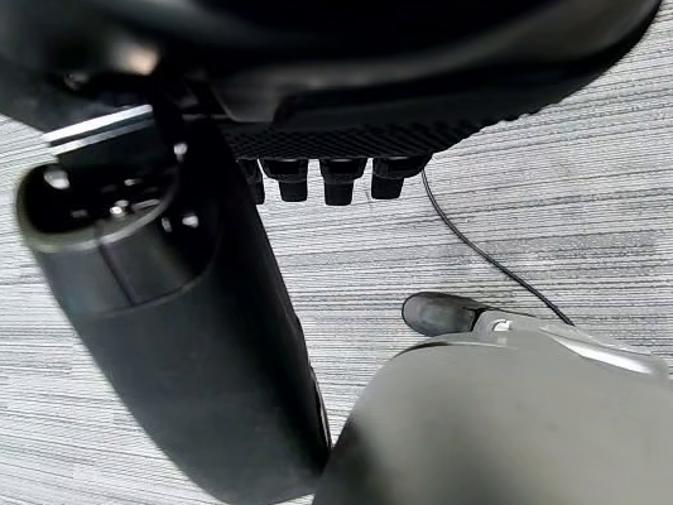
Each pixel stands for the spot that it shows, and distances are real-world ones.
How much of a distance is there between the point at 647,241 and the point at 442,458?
1.966 ft

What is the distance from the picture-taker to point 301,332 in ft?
0.283

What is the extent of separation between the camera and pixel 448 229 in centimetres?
60.4

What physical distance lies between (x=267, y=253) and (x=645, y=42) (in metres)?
0.727

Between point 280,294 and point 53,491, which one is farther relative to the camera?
point 53,491

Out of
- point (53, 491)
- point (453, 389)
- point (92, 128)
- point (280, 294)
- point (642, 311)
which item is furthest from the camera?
point (53, 491)

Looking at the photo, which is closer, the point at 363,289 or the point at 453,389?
the point at 453,389

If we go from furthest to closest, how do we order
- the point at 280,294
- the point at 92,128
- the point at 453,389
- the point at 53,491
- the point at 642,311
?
the point at 53,491 > the point at 642,311 > the point at 453,389 > the point at 280,294 > the point at 92,128

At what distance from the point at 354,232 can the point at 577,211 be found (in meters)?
0.320

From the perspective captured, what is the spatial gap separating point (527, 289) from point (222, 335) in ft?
1.901

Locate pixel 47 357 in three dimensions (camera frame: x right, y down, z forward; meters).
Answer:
(-0.650, 0.237, 0.808)

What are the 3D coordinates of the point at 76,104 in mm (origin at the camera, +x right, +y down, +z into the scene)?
(-37, -21, 54)

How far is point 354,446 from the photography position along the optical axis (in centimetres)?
9.5

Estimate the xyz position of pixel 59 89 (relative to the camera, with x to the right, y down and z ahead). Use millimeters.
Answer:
(-39, -23, 54)

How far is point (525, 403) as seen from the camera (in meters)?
0.103

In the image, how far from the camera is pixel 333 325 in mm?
632

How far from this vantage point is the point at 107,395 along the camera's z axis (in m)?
0.747

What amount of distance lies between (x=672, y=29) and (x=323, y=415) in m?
0.747

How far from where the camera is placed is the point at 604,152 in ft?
1.856

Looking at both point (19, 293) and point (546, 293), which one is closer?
point (546, 293)

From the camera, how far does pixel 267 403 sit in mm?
74

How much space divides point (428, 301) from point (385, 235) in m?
0.127

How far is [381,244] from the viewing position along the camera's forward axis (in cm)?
62.8
